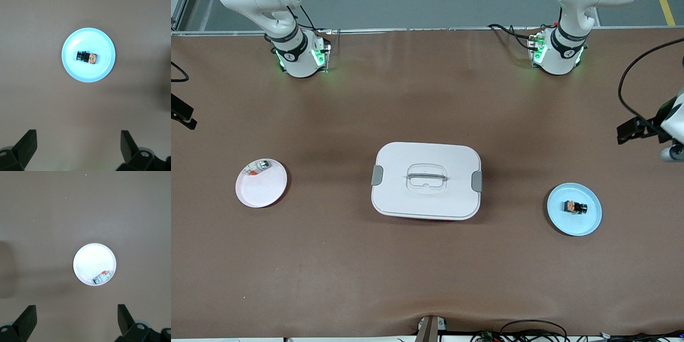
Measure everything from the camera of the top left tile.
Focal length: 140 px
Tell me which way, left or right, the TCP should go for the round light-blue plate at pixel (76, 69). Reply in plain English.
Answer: That's left.
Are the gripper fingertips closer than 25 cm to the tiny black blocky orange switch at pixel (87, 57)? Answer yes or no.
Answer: no
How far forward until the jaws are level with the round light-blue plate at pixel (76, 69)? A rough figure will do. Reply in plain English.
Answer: Roughly 36 cm.
